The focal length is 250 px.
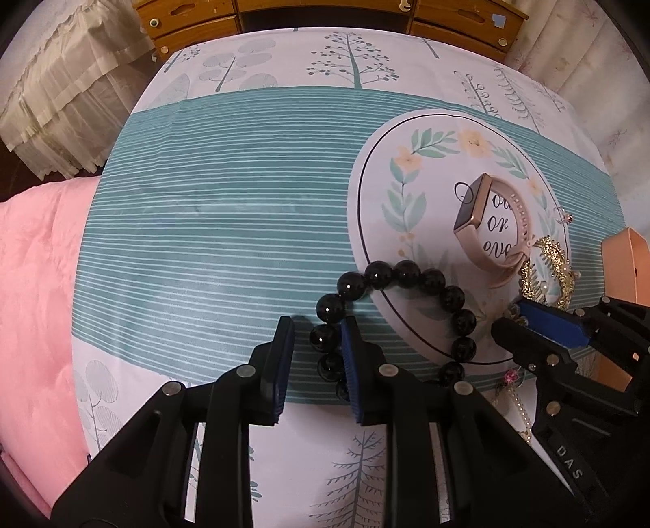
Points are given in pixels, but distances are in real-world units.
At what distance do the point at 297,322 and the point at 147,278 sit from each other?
10.8cm

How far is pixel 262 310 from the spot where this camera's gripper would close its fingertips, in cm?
3.1

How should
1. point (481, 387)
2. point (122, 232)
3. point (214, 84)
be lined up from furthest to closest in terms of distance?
point (214, 84) → point (122, 232) → point (481, 387)

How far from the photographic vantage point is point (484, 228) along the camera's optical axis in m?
0.14

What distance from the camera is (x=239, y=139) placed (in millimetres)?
165

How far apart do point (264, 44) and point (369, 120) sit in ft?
0.58

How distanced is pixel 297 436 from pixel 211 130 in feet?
0.73

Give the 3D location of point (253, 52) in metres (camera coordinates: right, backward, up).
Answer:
(-0.072, -0.200, 0.224)

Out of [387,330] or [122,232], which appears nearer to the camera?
[387,330]

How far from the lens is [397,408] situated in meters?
0.06

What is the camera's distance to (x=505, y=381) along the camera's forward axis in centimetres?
11.5

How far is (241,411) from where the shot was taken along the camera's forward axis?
2.40 inches

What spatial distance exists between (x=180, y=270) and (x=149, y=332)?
0.05 m

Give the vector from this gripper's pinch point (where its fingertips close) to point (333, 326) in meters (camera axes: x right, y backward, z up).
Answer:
(0.008, 0.004, -0.002)

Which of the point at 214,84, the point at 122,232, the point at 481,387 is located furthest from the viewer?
the point at 214,84

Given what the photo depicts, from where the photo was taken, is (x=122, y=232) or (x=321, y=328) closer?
(x=321, y=328)

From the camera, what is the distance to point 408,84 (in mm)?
179

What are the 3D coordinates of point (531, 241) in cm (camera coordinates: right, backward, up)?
(14.4, -12.3, 1.0)

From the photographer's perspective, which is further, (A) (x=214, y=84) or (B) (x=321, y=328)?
(A) (x=214, y=84)

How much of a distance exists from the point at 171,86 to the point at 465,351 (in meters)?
0.36

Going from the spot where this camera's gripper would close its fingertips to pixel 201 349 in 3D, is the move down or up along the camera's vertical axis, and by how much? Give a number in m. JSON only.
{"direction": "down", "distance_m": 0.021}

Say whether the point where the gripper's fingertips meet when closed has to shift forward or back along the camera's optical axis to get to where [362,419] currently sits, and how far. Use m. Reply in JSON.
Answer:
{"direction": "back", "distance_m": 0.064}

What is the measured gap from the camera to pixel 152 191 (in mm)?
158

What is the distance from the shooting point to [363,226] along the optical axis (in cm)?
14.5

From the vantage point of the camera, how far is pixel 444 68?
190 mm

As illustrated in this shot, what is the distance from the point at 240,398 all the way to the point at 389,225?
0.396 ft

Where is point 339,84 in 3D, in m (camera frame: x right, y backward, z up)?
(0.018, -0.179, 0.148)
